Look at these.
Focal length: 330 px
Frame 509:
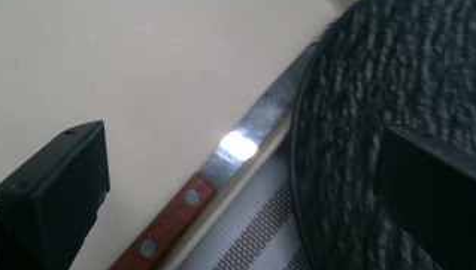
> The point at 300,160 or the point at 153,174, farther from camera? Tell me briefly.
I think the point at 153,174.
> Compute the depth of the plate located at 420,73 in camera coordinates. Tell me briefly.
The depth is 6.0 inches.
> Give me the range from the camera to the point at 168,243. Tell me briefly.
Maybe 5.3 inches.
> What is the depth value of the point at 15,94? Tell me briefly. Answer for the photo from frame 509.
I'd say 6.4 inches.
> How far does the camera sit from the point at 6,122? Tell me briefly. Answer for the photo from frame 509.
That's 6.3 inches.
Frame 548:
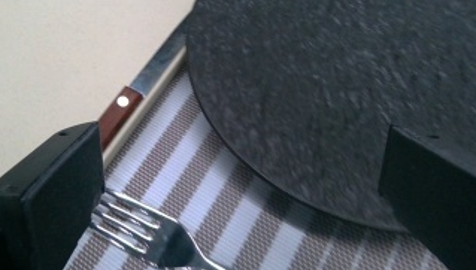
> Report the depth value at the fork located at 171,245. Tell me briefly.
Roughly 6.2 inches from the viewpoint.
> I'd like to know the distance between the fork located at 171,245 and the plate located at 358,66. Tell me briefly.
I get 5.5 inches.
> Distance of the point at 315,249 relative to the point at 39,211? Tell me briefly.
Roughly 5.1 inches in a straight line.
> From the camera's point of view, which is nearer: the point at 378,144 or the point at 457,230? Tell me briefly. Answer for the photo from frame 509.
It's the point at 457,230.
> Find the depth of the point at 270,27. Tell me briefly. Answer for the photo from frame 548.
I'd estimate 7.6 inches.
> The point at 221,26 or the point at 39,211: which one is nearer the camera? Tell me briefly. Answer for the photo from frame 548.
I'd say the point at 39,211.
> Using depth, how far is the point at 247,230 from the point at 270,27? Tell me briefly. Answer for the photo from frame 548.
I'd say 4.6 inches.
